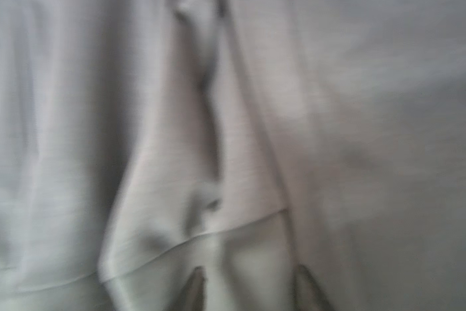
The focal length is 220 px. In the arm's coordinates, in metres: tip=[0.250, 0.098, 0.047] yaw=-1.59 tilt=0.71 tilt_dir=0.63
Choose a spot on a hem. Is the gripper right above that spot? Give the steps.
Hem: pixel (178, 246)
Going straight down, the gripper lands at: (249, 276)
Gap right in the image ≈ -0.034 m
Gap up in the image ≈ 0.008 m
Image right, in the arm's axes = (cos(yaw), sin(yaw)) = (cos(-1.59), sin(-1.59)) = (-0.019, -1.000)
Image up, in the arm's axes = (-sin(yaw), cos(yaw)) = (1.000, -0.019)
Move = gap right × image right + gap up × image up = -0.034 × (-0.019, -1.000) + 0.008 × (1.000, -0.019) = (0.009, 0.034) m
New position = tip + move = (0.250, 0.098) + (0.009, 0.034) = (0.259, 0.132) m
Length of the move = √(0.009² + 0.034²) = 0.035 m
Lined up (within 0.02 m)? 0.035 ≥ 0.02, so no
